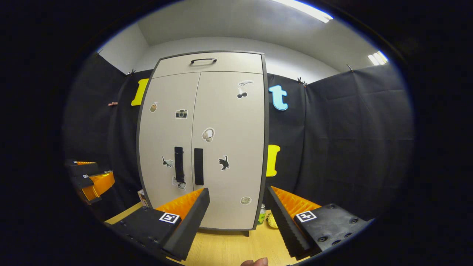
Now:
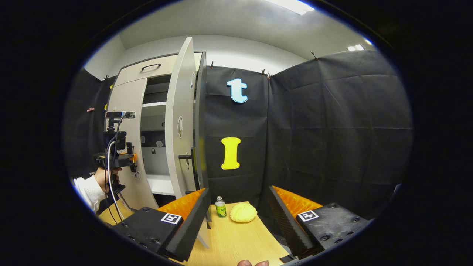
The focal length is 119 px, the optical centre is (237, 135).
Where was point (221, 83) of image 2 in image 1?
hidden
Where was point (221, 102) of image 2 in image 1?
hidden
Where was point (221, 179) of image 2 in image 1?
hidden
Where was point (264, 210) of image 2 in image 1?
hidden
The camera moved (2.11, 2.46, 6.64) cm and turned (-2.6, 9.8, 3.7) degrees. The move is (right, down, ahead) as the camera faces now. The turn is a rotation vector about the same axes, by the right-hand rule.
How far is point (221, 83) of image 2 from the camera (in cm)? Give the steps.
In image 1: hidden, so can't triangulate
Depth by eye ≈ 104.4 cm
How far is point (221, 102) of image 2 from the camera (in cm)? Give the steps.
In image 1: hidden, so can't triangulate
Depth by eye ≈ 105.2 cm
